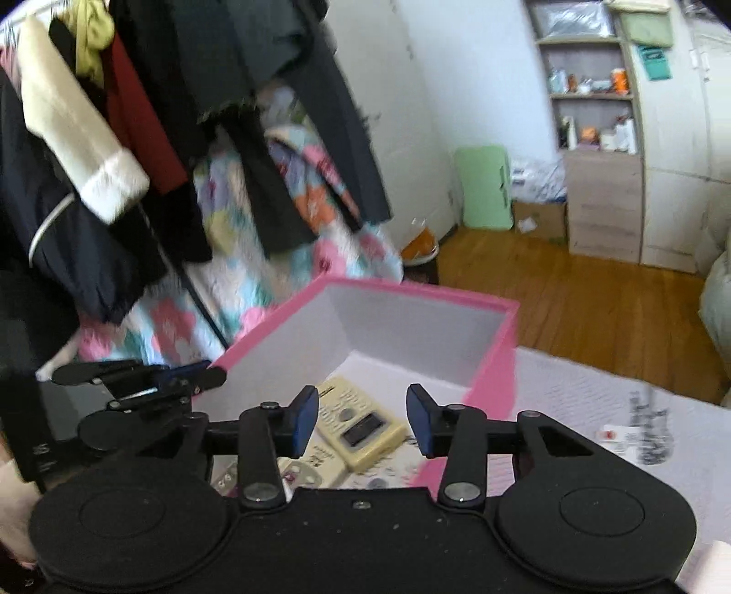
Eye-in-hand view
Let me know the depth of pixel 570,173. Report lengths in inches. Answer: 57.8 in
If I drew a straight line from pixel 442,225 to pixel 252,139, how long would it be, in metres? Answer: 1.713 m
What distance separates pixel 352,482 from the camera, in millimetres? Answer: 252 mm
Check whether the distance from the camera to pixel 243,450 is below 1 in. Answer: No
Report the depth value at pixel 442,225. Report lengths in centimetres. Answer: 232.7 cm
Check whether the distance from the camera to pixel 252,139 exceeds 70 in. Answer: No
